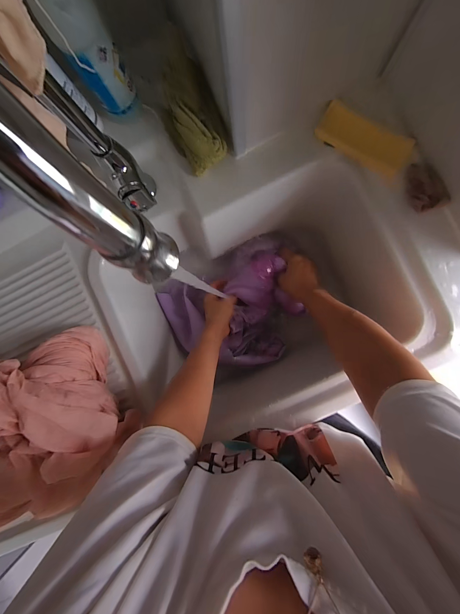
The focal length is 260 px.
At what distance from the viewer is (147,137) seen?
412 mm

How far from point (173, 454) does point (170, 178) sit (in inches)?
15.61

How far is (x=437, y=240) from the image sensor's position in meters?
0.376

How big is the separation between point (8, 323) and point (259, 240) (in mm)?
498

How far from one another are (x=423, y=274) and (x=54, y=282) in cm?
59.9

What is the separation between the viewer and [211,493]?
0.244 meters

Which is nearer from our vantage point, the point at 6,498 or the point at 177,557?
the point at 177,557

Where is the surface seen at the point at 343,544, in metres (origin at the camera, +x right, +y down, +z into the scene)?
(0.077, 0.160, 0.175)

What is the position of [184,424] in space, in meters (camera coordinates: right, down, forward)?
(-0.060, 0.154, 0.339)

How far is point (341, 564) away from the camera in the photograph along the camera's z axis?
0.546 ft

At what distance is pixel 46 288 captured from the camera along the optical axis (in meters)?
0.461

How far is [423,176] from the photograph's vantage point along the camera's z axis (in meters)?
0.362

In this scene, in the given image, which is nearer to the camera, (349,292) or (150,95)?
(150,95)

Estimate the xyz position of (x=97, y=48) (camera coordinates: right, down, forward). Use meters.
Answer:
(-0.151, -0.295, 0.296)

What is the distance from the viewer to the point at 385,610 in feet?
0.459

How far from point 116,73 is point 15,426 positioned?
1.484 ft

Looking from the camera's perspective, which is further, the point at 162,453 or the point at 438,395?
the point at 162,453

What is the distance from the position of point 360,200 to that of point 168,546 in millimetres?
469

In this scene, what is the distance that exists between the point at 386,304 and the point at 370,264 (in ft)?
0.250

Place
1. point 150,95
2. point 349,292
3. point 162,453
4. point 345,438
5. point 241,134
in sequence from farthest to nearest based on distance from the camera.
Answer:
point 349,292 > point 150,95 > point 241,134 > point 345,438 > point 162,453

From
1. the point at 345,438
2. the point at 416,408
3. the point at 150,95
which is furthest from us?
the point at 150,95

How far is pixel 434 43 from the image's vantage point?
0.320m

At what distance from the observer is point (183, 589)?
0.528 ft
